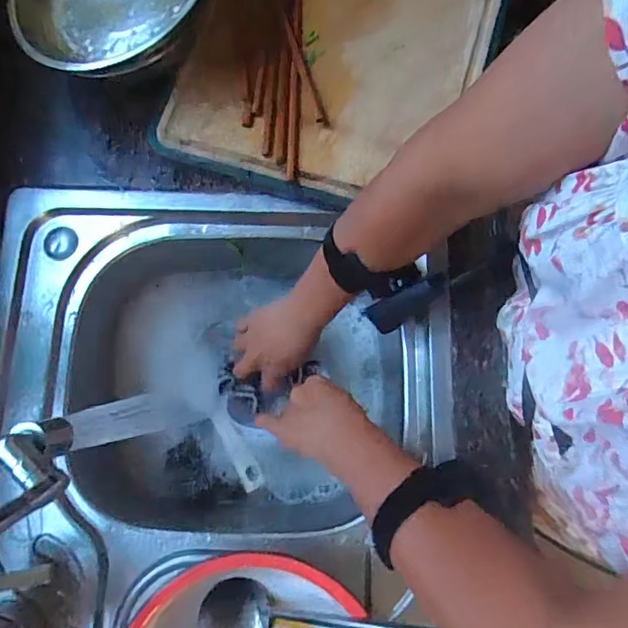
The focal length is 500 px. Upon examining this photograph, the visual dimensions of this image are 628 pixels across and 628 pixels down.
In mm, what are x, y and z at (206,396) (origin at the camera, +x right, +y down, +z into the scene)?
(-126, 93, 578)

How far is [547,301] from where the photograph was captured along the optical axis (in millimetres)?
332

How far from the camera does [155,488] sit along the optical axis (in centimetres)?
54.3

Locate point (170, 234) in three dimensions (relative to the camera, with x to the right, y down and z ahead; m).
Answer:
(-0.147, -0.081, 0.498)

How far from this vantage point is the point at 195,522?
53.7 centimetres

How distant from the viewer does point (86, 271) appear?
0.48 metres

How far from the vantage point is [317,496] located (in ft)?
1.85

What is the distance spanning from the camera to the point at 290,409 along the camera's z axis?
1.552ft

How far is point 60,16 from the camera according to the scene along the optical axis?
461 mm

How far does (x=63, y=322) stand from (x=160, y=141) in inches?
7.87

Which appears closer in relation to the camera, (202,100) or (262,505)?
(202,100)

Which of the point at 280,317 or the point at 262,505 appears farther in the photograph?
the point at 262,505

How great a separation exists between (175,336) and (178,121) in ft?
0.77

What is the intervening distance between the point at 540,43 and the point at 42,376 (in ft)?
1.54

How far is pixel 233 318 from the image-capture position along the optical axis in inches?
23.73

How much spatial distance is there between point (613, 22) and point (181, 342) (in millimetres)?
484

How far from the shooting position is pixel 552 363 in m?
0.31

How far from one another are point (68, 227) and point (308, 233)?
237 mm

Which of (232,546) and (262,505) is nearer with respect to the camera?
(232,546)

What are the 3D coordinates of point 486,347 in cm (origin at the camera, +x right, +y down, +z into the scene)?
(15.6, 2.8, 47.0)
